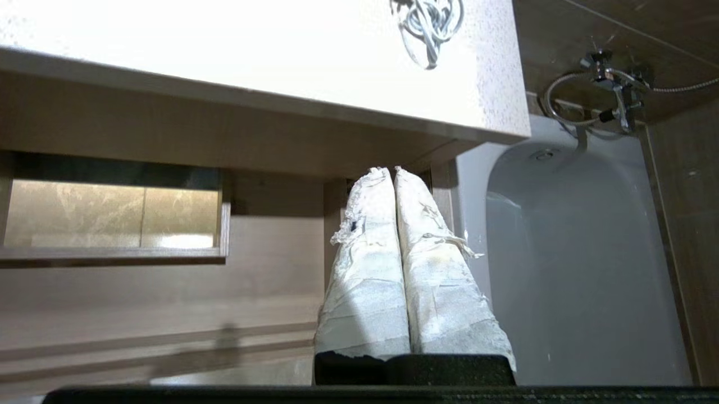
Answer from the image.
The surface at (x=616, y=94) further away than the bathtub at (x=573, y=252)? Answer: No.
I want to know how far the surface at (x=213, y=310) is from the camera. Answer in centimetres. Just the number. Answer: 70.9
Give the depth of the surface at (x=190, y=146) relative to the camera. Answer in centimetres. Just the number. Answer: 51.3
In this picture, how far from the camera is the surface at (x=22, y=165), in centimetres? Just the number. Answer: 59.4
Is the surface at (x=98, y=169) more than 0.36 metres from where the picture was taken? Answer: Yes.
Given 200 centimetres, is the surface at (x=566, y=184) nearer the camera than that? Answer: Yes.
